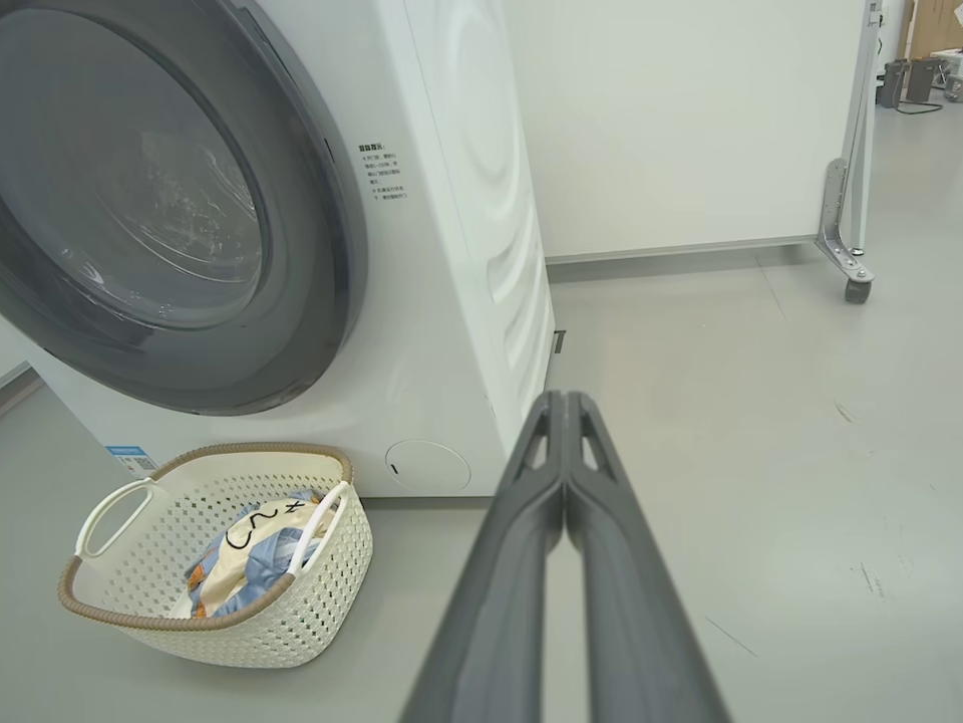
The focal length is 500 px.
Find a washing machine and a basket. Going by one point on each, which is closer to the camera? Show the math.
Washing machine: at (217, 179), depth ≈ 45.8 cm
Basket: at (123, 588), depth ≈ 52.8 cm
Comparison: 45.8 < 52.8
Closer to the camera: washing machine
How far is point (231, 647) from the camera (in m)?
0.445
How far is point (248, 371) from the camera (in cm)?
48.5
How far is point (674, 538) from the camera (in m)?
0.570
